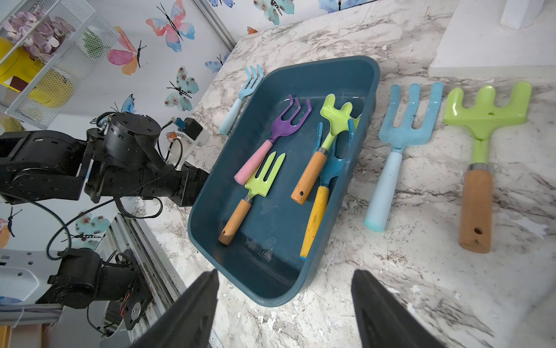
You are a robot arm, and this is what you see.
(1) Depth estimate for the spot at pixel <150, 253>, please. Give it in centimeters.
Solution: 50 centimeters
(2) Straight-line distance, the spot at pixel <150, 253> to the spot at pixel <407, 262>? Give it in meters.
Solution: 0.56 meters
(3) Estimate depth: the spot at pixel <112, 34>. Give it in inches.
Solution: 18 inches
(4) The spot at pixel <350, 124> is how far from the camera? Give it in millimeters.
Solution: 301 millimeters
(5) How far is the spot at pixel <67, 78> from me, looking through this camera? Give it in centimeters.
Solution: 41 centimeters
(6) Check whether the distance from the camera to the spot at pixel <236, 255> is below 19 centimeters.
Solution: no
